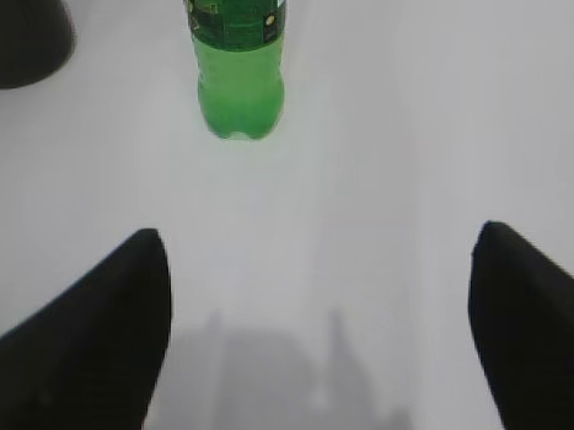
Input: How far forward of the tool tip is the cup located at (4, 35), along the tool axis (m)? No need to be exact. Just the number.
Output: 0.28
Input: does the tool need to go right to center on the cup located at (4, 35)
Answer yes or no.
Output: No.
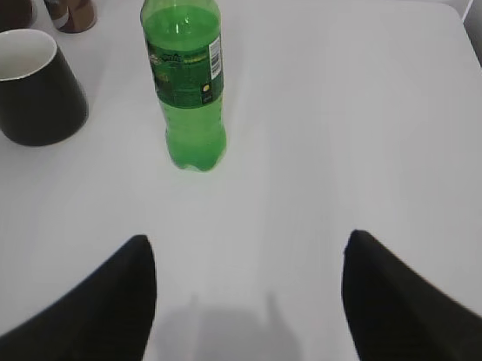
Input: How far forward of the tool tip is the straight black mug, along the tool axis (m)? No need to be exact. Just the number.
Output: 0.28
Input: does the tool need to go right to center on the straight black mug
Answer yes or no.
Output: No.
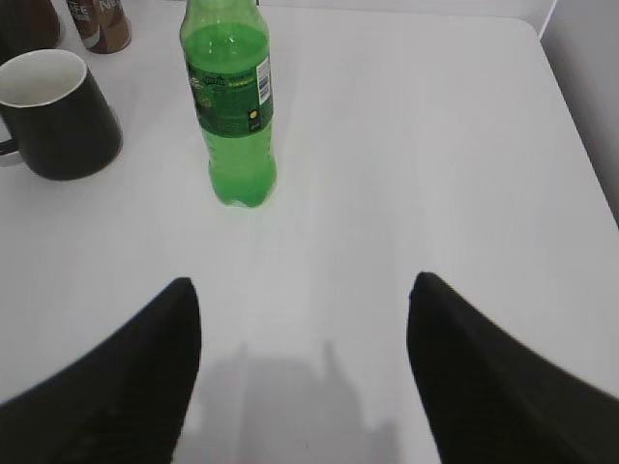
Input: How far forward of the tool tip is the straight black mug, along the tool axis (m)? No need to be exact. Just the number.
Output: 0.28
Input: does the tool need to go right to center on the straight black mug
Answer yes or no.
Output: No.
